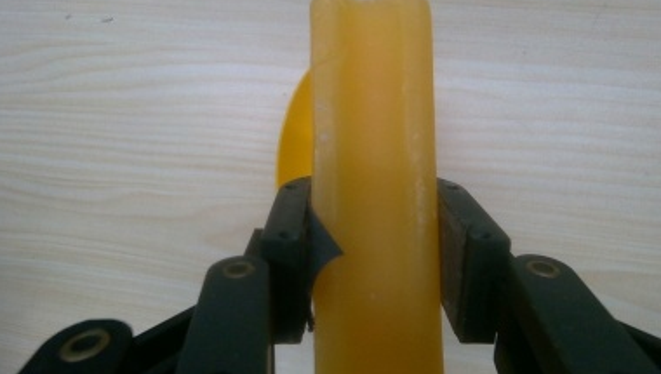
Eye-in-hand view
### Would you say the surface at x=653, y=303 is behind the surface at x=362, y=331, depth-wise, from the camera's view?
Yes.

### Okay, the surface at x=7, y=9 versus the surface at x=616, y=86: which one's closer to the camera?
surface at x=616, y=86

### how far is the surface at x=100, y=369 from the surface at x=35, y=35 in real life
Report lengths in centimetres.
32.9

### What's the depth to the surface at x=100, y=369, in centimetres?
5.1

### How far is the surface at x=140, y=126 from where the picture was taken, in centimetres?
27.0

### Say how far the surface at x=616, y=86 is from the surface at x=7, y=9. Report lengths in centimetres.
42.4

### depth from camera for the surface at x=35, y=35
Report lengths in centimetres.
28.1

